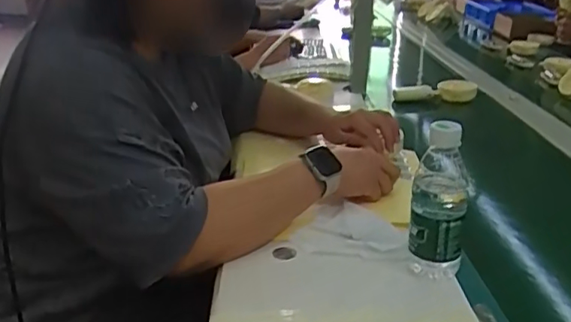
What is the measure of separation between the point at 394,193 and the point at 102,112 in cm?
40.8

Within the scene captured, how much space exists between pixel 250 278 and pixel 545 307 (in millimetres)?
453

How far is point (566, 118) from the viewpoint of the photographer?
1.391 metres

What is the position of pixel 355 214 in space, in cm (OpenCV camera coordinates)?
(9.4, 7.2, 76.0)

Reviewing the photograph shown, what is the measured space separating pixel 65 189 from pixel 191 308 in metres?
0.214

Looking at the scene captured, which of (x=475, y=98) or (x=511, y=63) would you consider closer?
(x=475, y=98)

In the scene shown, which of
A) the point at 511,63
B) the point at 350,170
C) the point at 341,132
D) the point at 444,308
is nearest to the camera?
the point at 444,308

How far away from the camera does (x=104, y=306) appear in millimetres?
732

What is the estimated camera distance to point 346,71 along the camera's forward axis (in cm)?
145.8

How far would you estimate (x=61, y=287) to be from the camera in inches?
29.38

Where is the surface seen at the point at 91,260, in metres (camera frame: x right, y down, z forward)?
(-0.247, 0.126, 0.718)

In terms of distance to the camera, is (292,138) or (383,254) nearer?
(383,254)

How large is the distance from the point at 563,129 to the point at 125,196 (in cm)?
109.4

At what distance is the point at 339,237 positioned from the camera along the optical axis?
0.722 m

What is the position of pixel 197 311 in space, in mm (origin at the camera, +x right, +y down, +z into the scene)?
(-112, 191, 716)

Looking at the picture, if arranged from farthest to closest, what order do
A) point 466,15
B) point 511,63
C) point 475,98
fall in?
point 466,15 > point 511,63 > point 475,98

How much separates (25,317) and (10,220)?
0.435ft

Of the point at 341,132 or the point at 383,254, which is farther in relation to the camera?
the point at 341,132

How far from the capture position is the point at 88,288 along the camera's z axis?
0.735 meters

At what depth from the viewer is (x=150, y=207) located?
0.645 meters

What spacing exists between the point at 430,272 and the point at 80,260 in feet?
1.430

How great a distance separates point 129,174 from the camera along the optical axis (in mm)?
670

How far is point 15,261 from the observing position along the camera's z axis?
0.750m
